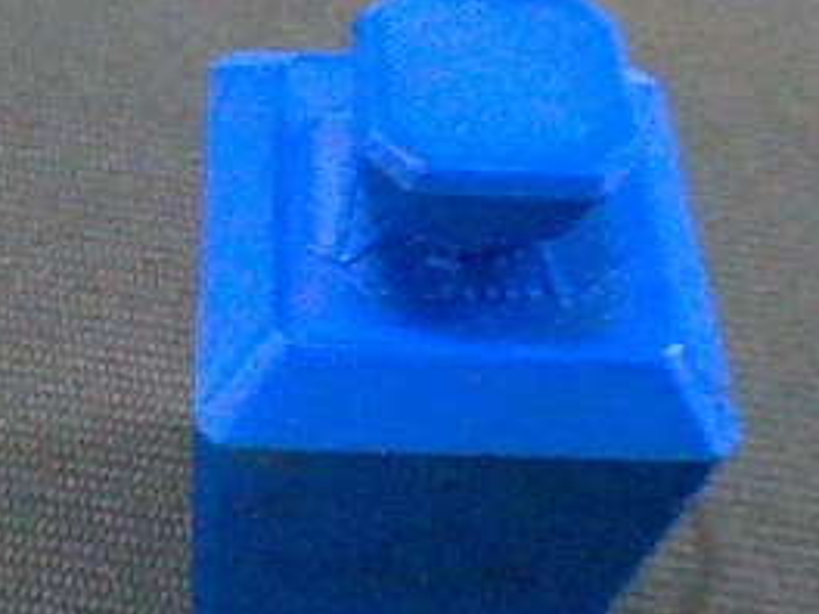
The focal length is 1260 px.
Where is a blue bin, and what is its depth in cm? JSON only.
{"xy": [463, 410], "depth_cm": 10.5}
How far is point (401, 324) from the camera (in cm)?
10.5
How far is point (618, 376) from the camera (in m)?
0.104
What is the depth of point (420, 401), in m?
0.105
